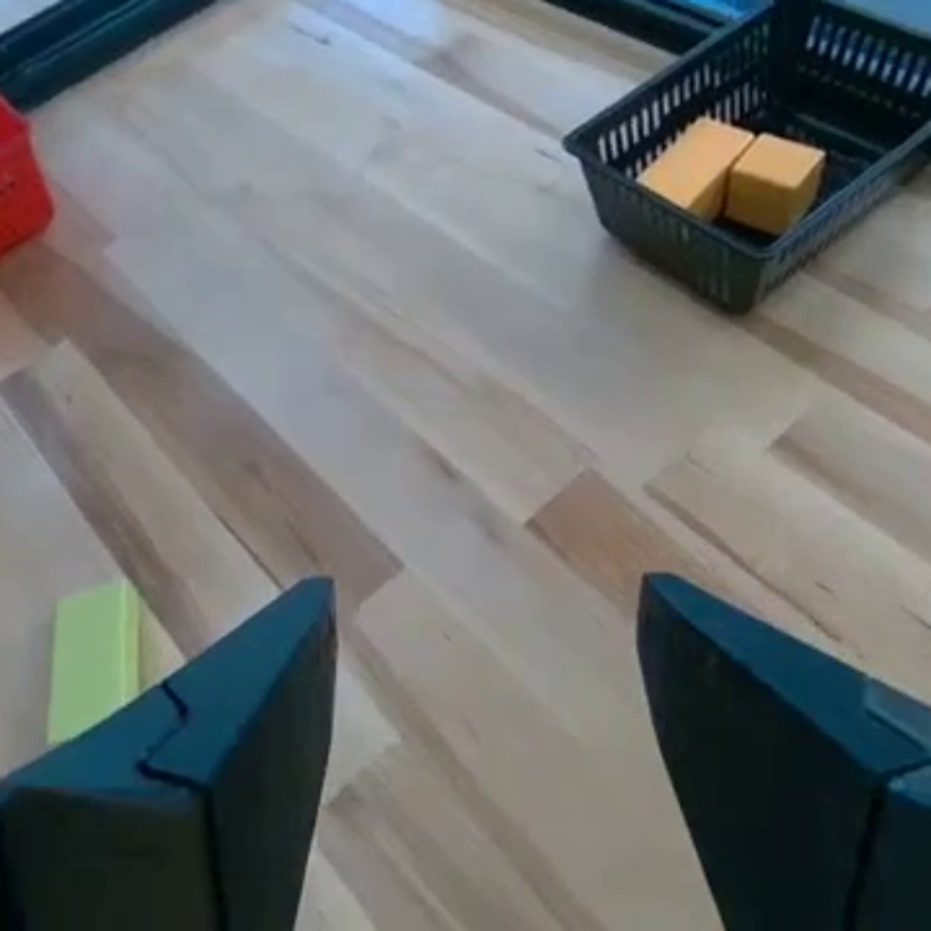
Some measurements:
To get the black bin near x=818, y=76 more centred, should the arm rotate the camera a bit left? no
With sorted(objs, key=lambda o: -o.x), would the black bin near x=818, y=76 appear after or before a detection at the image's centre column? before
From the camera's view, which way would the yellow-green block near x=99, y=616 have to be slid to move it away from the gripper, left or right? left
